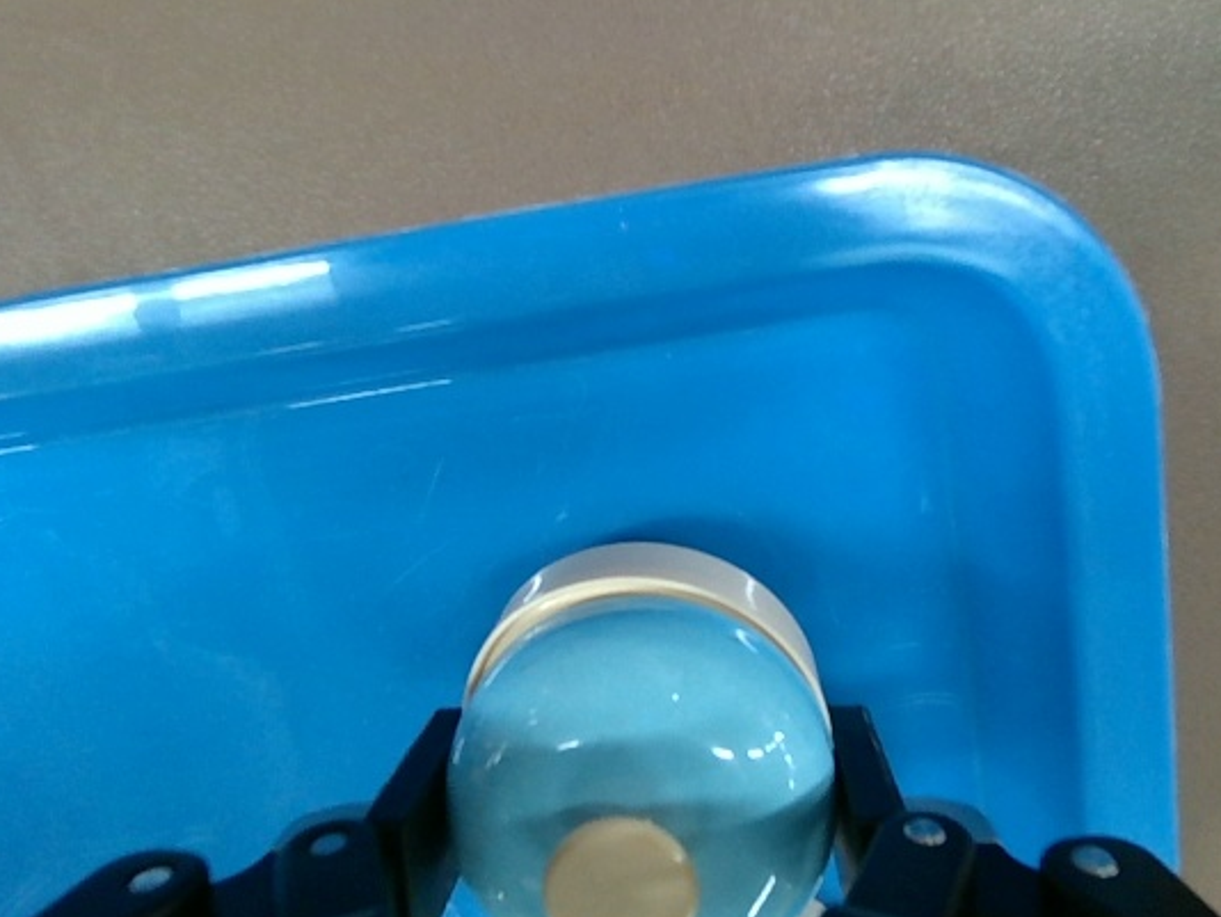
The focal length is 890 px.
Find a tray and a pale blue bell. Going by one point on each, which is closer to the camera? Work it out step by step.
Tray: at (977, 467), depth: about 14.8 cm
Pale blue bell: at (645, 751), depth: about 11.6 cm
Compare the depths: 11.6 < 14.8
Closer: pale blue bell
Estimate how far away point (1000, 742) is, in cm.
16.1
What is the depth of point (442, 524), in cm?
15.9
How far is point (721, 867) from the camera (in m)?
0.116
